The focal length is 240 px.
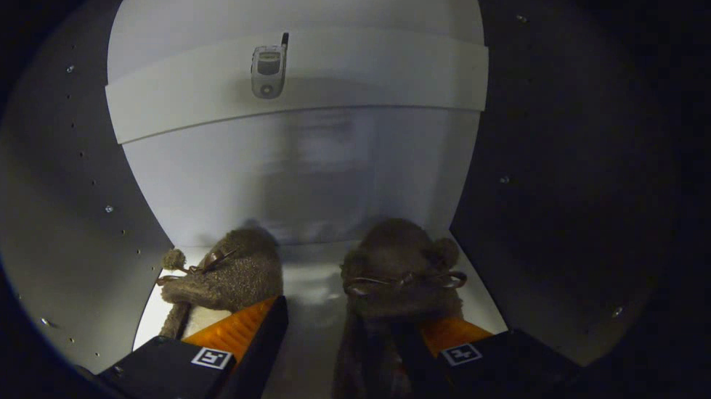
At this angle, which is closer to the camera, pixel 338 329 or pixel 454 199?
pixel 338 329

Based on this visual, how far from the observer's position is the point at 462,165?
0.218 meters

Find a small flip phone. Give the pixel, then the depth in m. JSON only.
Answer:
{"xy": [268, 69], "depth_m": 0.137}

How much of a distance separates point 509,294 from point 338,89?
24.2cm

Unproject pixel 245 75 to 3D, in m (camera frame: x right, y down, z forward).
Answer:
(-0.077, -0.104, 0.136)

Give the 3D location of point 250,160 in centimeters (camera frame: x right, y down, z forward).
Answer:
(-8.7, -3.7, 18.3)

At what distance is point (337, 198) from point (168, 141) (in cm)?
16.9

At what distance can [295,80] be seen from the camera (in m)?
0.147

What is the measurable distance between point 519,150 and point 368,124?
12.3 cm

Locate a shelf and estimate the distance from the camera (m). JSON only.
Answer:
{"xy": [376, 84], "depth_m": 0.158}

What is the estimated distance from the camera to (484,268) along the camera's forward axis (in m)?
0.207

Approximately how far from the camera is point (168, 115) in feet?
0.459

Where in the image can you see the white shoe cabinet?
[85, 168]

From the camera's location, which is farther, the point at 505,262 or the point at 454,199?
the point at 454,199

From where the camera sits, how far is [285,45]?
12.8cm

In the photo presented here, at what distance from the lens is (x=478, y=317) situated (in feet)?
0.569

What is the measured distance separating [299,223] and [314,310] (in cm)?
10.0

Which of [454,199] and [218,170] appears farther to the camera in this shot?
[454,199]

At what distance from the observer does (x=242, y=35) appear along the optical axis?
0.115m

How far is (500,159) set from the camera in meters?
0.174
